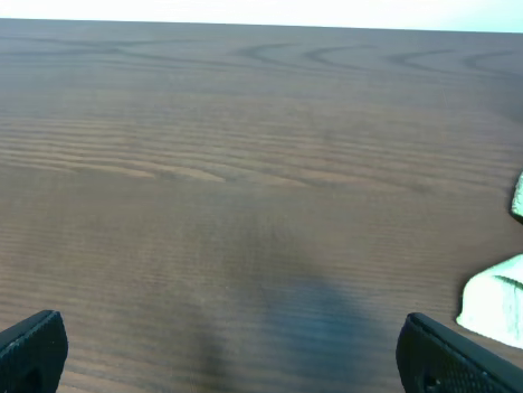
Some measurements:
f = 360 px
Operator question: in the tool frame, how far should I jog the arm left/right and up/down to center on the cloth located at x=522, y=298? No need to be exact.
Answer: right: 196 mm and down: 91 mm
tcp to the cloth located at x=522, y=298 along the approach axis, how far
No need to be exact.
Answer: 117 mm
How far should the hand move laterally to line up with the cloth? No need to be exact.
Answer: right: 196 mm
